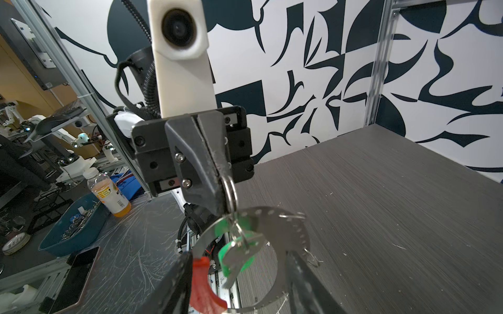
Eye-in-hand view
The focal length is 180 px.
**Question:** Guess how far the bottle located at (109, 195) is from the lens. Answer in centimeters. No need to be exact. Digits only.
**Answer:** 63

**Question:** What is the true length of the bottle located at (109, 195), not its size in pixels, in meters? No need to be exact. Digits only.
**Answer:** 0.20

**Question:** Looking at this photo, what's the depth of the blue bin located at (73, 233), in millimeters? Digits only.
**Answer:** 604

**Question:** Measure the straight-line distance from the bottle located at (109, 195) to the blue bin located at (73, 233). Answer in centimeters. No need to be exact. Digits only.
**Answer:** 16

